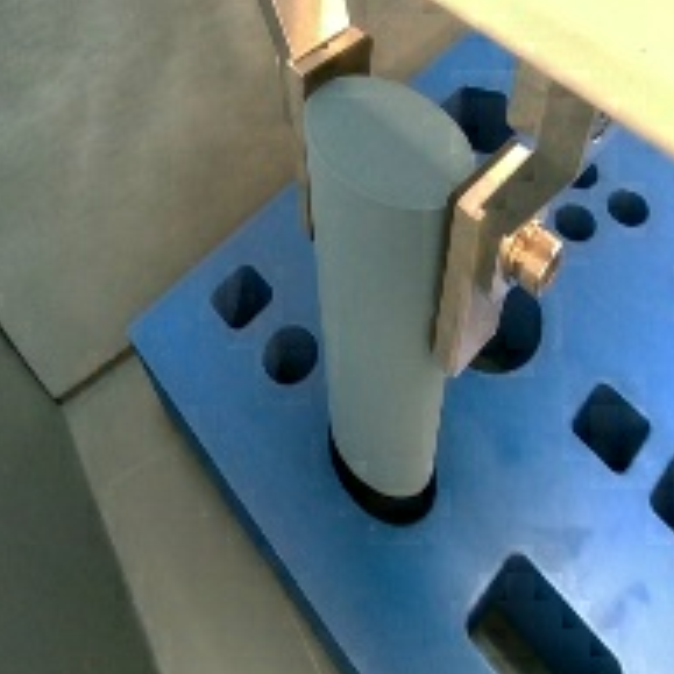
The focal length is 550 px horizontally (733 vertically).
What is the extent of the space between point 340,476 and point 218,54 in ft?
0.626

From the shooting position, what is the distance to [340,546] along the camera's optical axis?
0.607 ft

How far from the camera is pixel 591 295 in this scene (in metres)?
0.226

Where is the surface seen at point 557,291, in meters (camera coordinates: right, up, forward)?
(0.093, 0.014, 0.228)

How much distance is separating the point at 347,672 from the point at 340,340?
9.9cm

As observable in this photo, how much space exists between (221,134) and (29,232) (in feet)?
0.332

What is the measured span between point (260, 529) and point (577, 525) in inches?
4.33

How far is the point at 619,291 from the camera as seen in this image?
0.226 m

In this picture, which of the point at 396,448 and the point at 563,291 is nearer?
the point at 396,448

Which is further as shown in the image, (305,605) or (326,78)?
(305,605)

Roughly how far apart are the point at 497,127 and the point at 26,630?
27.5cm

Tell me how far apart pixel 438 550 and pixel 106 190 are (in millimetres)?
209

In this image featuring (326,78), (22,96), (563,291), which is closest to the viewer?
(326,78)

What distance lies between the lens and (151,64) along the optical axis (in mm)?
284

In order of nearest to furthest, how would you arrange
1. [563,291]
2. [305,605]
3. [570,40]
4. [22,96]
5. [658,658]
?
[570,40]
[658,658]
[305,605]
[563,291]
[22,96]

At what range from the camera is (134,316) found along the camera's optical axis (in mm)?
287

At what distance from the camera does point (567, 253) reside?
0.237 meters

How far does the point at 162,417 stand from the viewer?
0.895 ft

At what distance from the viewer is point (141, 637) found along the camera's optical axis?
0.729ft

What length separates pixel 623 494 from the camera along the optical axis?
0.186 meters

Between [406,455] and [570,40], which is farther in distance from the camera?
[406,455]

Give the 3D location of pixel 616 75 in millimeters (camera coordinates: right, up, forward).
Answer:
(34, 24, 66)

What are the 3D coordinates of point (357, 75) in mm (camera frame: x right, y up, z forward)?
(5, 48, 137)
